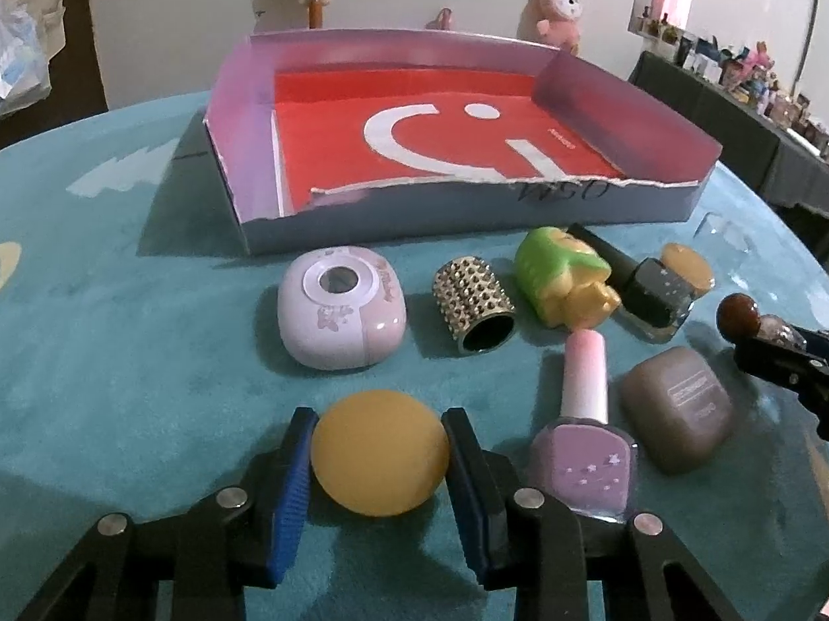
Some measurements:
Q1. Which direction, left or right, must x grow across the image so that the yellow round disc gets a larger x than the pink nail polish bottle at (579, 443)?
A1. left

Q2. Which way should the wrist shift in the image, right or left, to go from hovering above the yellow round disc to hovering above the green-and-yellow toy?
A2. right

Q3. Is the pink compact's pixel column index in the image higher than the green-and-yellow toy's?
A3. no

Q4. If this photo were flipped vertically, which side of the pink compact would the pink nail polish bottle at (579, 443) appear on, right or left?
A4. right

